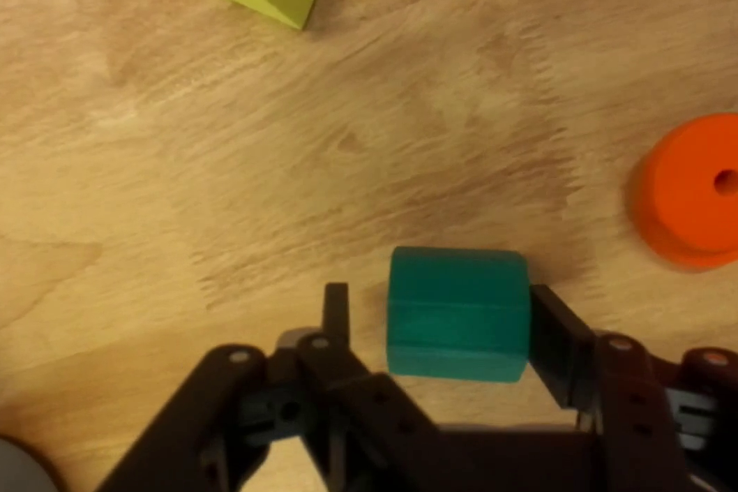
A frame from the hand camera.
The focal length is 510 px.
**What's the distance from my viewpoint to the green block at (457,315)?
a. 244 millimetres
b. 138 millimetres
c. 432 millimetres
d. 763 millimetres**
b

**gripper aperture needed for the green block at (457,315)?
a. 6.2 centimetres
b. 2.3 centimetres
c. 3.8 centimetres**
c

